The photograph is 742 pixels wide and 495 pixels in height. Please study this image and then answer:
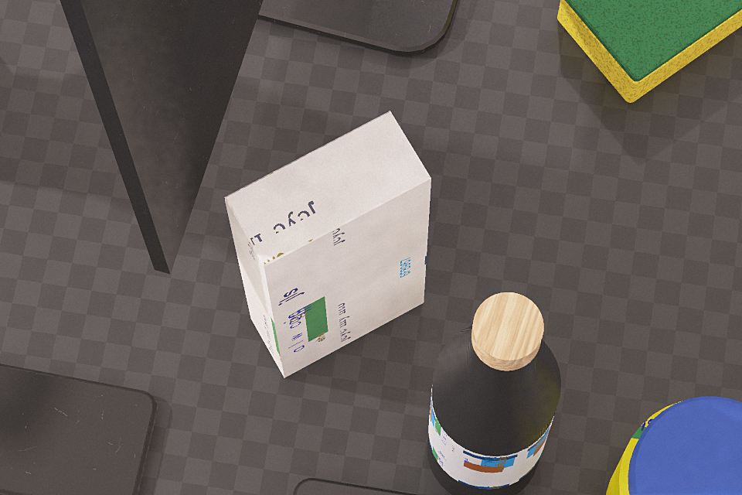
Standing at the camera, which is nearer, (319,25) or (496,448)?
(496,448)

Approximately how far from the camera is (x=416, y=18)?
1.142 meters

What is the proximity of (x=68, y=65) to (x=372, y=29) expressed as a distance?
0.174 metres

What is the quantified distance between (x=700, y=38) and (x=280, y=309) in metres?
0.303

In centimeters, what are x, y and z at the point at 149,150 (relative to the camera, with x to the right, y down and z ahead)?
(-9.3, -4.1, 84.6)

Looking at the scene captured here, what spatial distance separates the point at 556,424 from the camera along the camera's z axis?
42.39 inches

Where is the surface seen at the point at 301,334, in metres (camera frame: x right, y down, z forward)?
(-0.035, 0.044, 1.029)

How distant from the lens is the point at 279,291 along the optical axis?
3.107 ft

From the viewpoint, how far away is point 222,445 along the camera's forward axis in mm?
1074

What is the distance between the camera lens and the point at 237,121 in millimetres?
1134

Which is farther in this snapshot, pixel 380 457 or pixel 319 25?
pixel 319 25

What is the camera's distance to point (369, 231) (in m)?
0.937

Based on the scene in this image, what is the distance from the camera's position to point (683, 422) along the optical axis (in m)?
0.979

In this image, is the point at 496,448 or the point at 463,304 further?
the point at 463,304

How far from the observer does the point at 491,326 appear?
85.4 centimetres

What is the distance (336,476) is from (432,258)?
0.132 metres

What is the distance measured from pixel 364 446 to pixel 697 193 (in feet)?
0.765

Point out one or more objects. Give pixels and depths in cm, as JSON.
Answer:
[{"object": "bottle", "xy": [493, 400], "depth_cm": 90.4}]
